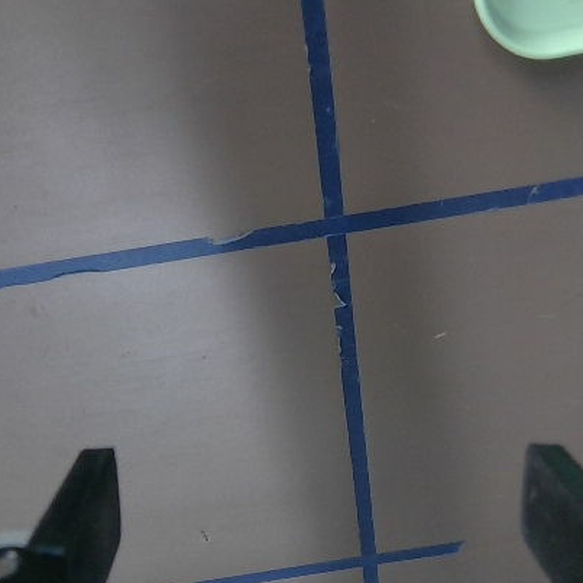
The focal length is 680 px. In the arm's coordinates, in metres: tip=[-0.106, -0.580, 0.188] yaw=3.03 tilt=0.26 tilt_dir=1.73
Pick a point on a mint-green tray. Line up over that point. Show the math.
Mint-green tray: pixel (546, 5)
Going straight down, the gripper lands at: (274, 204)
Offset right in the image: about 0.123 m
Offset up in the image: about 0.087 m
Image right, in the arm's axes = (cos(yaw), sin(yaw)) = (cos(3.03), sin(3.03)) = (-0.994, 0.111)
Image up, in the arm's axes = (-sin(yaw), cos(yaw)) = (-0.111, -0.994)
Move = offset right * image right + offset up * image up = 0.123 * (-0.994, 0.111) + 0.087 * (-0.111, -0.994) = (-0.132, -0.073) m
Target = tip + move = (-0.106, -0.580) + (-0.132, -0.073) = (-0.238, -0.653) m
Length of the move = sqrt((-0.132)^2 + (-0.073)^2) = 0.151 m
Lined up before moving (within 0.02 m)? 0.151 >= 0.02, so no
